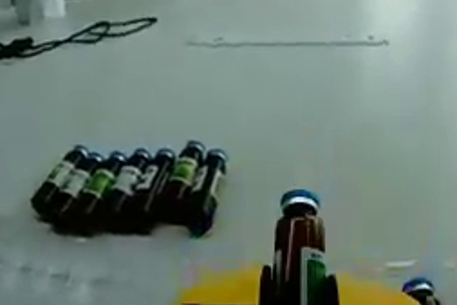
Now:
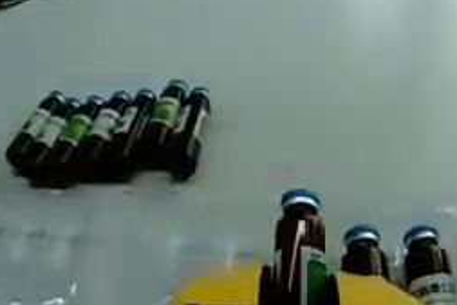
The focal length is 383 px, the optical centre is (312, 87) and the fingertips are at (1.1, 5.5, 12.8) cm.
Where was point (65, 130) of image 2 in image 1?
[89, 183]
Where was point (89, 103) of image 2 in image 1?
[111, 159]
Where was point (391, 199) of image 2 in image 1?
[393, 251]
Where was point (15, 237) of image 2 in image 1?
[40, 276]
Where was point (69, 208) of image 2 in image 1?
[92, 254]
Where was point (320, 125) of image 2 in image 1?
[330, 184]
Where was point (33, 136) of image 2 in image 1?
[58, 186]
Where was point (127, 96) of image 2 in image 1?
[147, 154]
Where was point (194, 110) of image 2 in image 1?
[210, 171]
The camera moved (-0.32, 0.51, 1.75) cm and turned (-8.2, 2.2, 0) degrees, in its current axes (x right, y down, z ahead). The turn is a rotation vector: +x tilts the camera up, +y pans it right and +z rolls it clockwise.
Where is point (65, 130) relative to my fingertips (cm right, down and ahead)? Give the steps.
Match in image 1: (89, 183)
Lens distortion: too large to triangulate
Depth by eye: about 19.3 cm
Right of the camera: about -14.7 cm
Down from the camera: about 2.6 cm
From the fingertips = (right, down, depth) - fingertips = (-14.7, 2.6, 19.3) - (1.1, 5.5, 12.8) = (-15.8, -2.9, 6.5) cm
Between the fingers? no
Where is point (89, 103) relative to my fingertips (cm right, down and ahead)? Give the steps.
Match in image 1: (111, 159)
Lens distortion: too large to triangulate
Depth by eye: about 22.0 cm
Right of the camera: about -14.6 cm
Down from the camera: about 1.1 cm
From the fingertips = (right, down, depth) - fingertips = (-14.6, 1.1, 22.0) - (1.1, 5.5, 12.8) = (-15.7, -4.4, 9.2) cm
Between the fingers? no
